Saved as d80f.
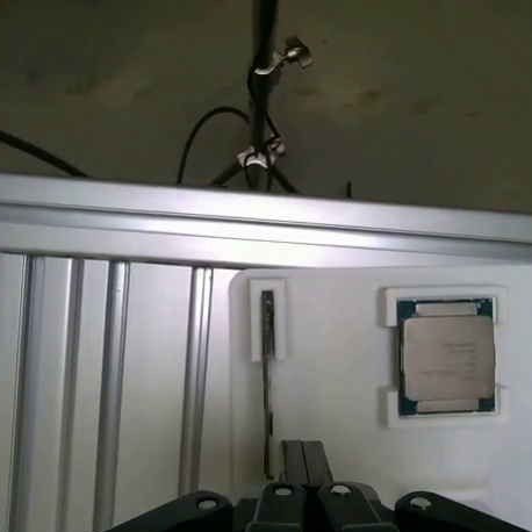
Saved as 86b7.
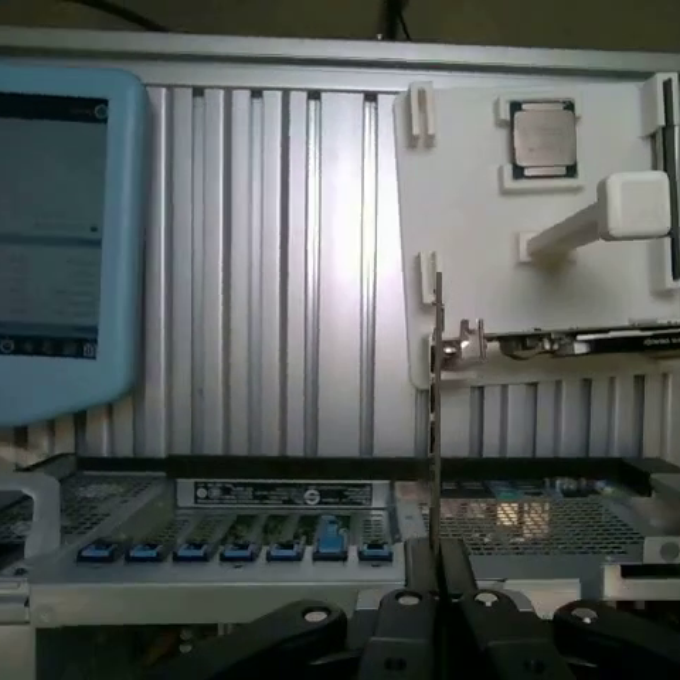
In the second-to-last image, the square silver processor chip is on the right.
